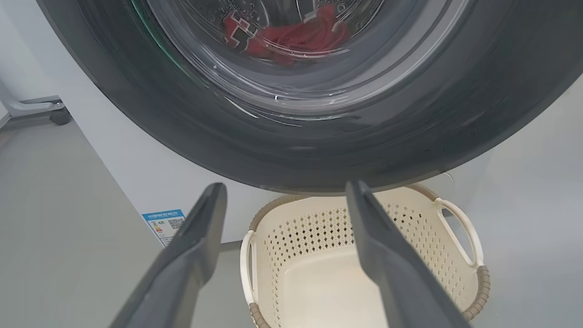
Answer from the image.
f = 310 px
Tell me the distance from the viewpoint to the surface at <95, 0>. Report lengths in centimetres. Roughly 26.5 centimetres.
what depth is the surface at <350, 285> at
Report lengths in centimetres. 51.5 centimetres.
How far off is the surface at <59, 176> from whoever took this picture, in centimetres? About 66.4 centimetres from the camera.
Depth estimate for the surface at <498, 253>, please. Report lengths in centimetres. Its depth is about 59.3 centimetres.
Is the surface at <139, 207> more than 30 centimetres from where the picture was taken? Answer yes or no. Yes
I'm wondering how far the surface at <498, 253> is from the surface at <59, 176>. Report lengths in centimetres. Around 93.4 centimetres, point to point.
